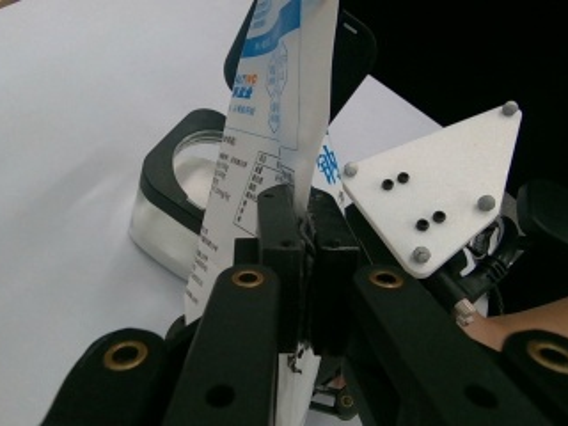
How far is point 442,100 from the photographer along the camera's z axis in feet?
2.047

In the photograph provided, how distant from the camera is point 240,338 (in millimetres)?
61

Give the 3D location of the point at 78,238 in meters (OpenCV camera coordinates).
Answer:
(-0.135, 0.017, 0.244)

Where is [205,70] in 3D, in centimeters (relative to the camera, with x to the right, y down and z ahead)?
(-7.7, -13.9, 37.1)

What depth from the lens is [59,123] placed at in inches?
10.91

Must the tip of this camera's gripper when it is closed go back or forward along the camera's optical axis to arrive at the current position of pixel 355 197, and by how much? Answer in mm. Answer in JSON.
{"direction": "forward", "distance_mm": 36}

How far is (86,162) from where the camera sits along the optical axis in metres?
0.272

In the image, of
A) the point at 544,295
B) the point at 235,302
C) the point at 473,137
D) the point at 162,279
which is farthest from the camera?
the point at 544,295

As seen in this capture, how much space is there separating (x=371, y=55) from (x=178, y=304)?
191 millimetres

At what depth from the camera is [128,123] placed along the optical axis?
30.4 cm

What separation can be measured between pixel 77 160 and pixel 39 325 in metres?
0.119

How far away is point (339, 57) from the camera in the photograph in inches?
8.42

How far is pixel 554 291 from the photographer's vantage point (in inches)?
17.87

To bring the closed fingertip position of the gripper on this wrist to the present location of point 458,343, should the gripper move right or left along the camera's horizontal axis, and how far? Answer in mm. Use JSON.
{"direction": "right", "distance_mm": 26}

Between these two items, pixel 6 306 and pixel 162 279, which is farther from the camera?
pixel 162 279

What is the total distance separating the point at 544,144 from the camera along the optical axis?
592 millimetres

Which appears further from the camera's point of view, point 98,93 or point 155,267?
point 98,93

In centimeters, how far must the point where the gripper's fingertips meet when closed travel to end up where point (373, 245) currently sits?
5.5

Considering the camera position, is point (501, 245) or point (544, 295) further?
point (544, 295)

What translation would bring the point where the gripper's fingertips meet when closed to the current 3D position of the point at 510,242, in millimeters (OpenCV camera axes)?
(89, 10, 49)

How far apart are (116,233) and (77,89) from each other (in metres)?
0.132

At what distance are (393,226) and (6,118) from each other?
0.911ft

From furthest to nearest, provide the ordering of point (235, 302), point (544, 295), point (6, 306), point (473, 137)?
point (544, 295), point (6, 306), point (473, 137), point (235, 302)

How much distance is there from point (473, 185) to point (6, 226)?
0.845 feet

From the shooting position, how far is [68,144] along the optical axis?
0.272m

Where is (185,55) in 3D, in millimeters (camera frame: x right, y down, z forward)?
(-96, -153, 368)

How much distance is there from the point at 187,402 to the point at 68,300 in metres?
0.212
